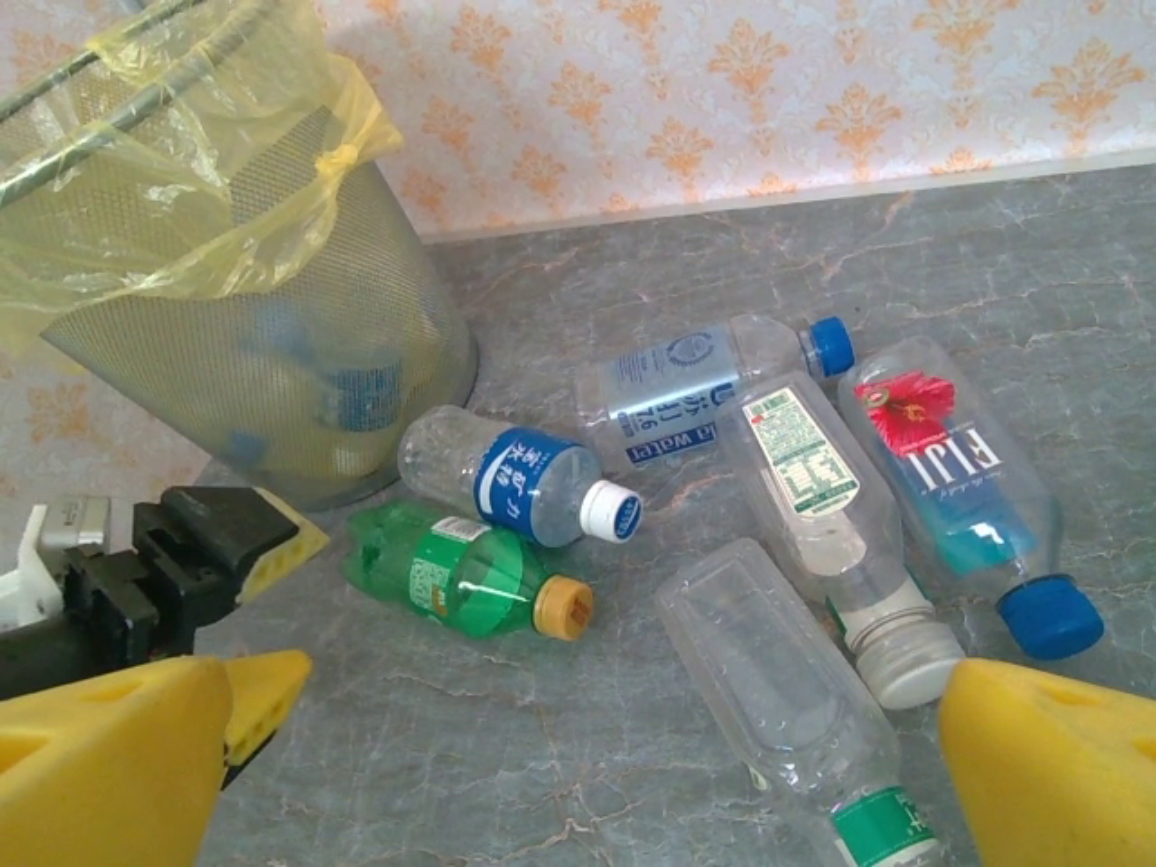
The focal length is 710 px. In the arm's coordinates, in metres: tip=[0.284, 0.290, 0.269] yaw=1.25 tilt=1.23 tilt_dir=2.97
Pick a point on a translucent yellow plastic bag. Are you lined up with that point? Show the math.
Translucent yellow plastic bag: at (181, 163)
Where the gripper would land if lowered straight down: below the picture
Error right in the picture ≈ -0.197 m
Error up in the picture ≈ 0.272 m
Picture right, in the arm's axes = (cos(yaw), sin(yaw)) = (cos(1.25), sin(1.25)) = (0.315, 0.949)
Picture up, in the arm's axes = (-sin(yaw), cos(yaw)) = (-0.949, 0.315)
Move = error right × picture right + error up × picture up = -0.197 × (0.315, 0.949) + 0.272 × (-0.949, 0.315) = (-0.320, -0.101) m
Target = tip + move = (0.284, 0.290) + (-0.320, -0.101) = (-0.036, 0.189) m
Distance to move = √((-0.320)² + (-0.101)²) = 0.336 m
Lined up (within 0.02 m)? 0.336 ≥ 0.02, so no
